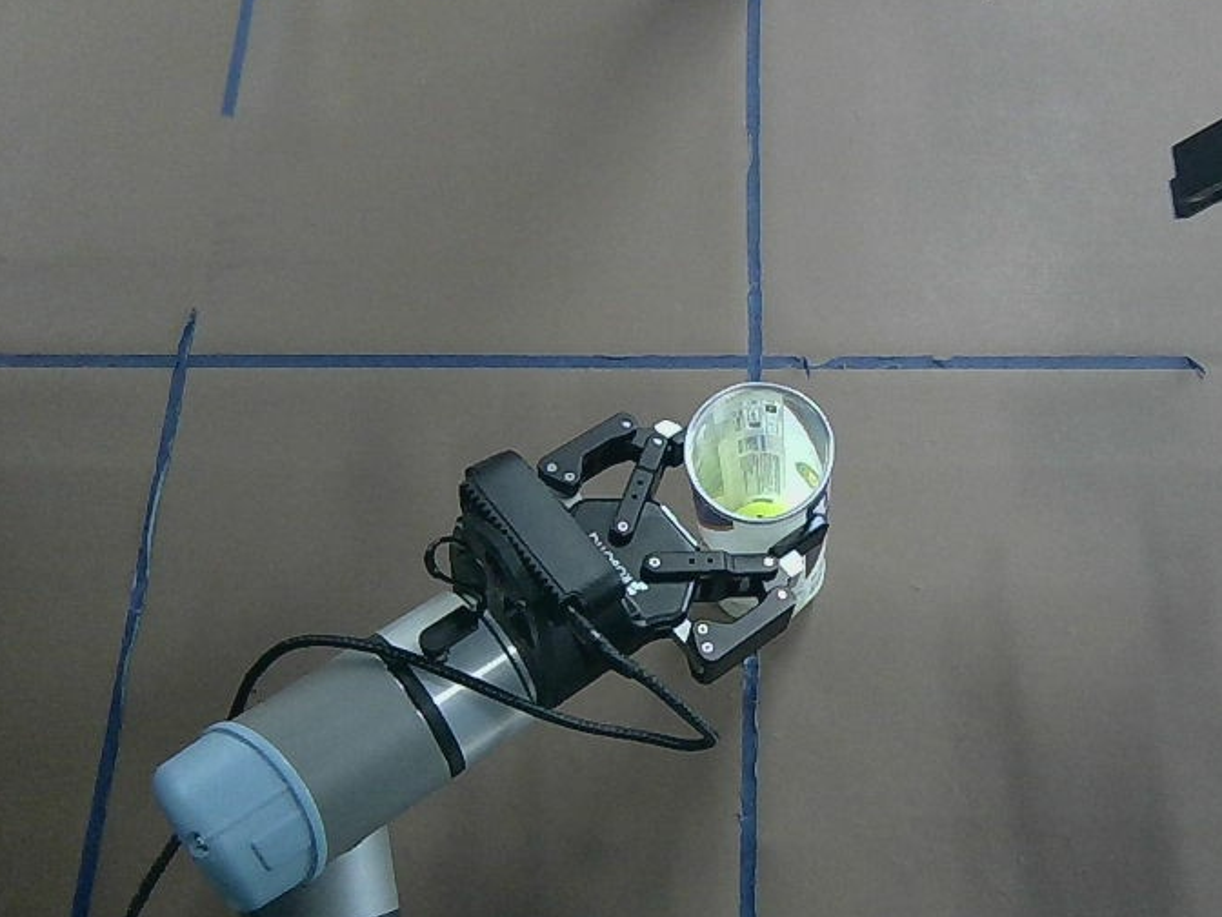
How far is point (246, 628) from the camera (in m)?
0.83
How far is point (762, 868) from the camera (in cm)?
77.6
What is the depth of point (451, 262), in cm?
92.6
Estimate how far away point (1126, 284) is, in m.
0.92
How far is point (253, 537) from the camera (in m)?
0.85
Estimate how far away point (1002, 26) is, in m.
1.00
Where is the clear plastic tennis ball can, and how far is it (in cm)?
(759, 444), 71.4 cm
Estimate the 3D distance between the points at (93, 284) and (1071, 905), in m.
0.80
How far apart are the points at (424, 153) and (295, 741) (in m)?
0.57
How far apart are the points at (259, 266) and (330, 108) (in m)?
0.14
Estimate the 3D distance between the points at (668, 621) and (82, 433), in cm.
50.5
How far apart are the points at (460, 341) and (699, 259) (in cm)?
18.1
